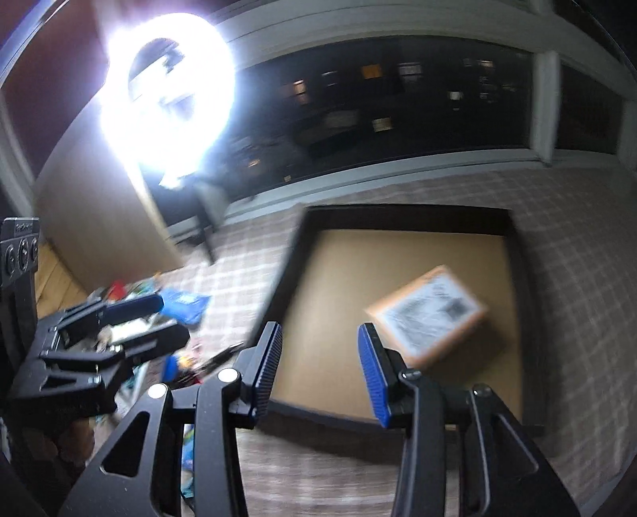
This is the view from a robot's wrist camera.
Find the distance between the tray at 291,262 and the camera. I'd say 354 mm.
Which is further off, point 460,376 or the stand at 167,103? I'd go with the stand at 167,103.
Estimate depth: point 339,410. 237 mm.
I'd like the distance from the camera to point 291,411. It's about 217 mm away.
